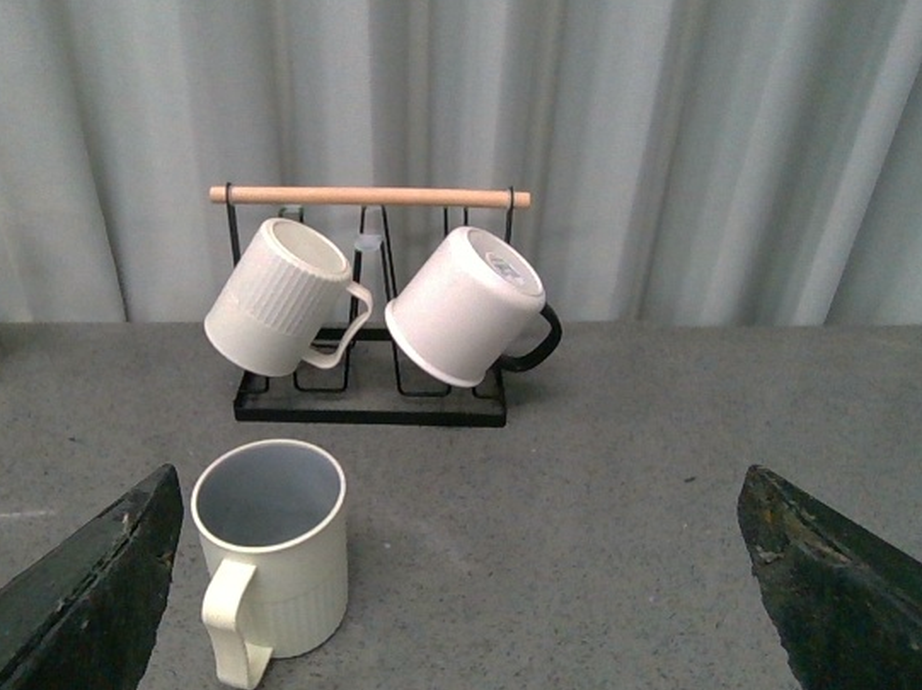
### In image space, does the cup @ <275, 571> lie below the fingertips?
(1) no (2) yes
2

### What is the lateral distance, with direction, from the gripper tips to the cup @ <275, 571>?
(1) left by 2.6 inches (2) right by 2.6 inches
1

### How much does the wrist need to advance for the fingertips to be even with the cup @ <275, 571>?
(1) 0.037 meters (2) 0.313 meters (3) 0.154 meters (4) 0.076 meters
3

